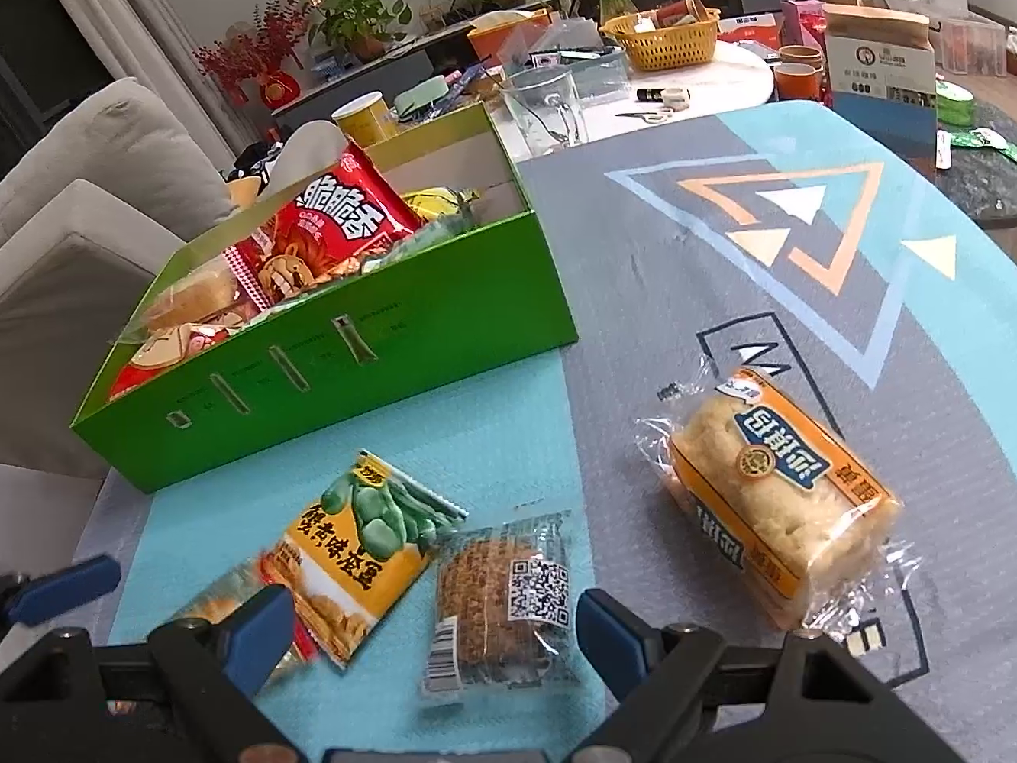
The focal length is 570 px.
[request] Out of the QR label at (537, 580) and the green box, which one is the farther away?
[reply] the green box
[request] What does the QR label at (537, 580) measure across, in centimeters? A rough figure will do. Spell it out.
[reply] two centimetres
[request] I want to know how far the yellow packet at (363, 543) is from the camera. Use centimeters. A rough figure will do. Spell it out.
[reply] twenty-one centimetres
